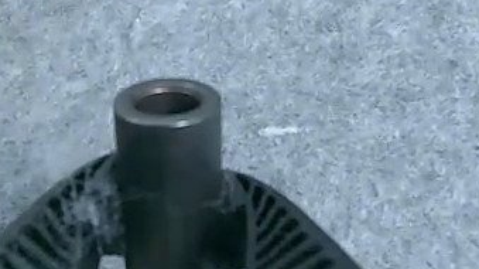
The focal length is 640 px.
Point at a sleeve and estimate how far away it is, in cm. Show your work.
Location: (166, 170)
Endpoints: (118, 194), (224, 180)
Apparent size = √((224 - 118)² + (194 - 180)²) = 107 px
Real size ≈ 1.9 cm
Distance = focal length · real size / apparent size = 640 · 1.9 / 107 = 11.4 cm
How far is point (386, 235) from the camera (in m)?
0.201
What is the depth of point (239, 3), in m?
0.238
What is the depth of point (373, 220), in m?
0.203
